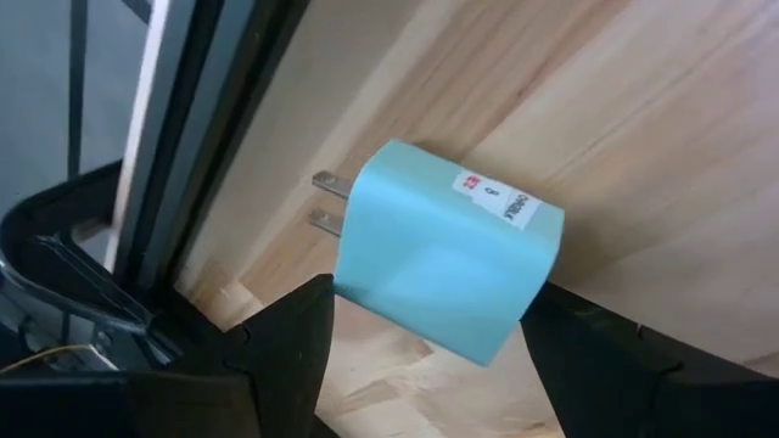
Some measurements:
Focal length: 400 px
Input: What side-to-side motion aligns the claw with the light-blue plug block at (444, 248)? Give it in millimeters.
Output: right by 1mm
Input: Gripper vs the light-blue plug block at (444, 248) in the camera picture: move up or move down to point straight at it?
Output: up
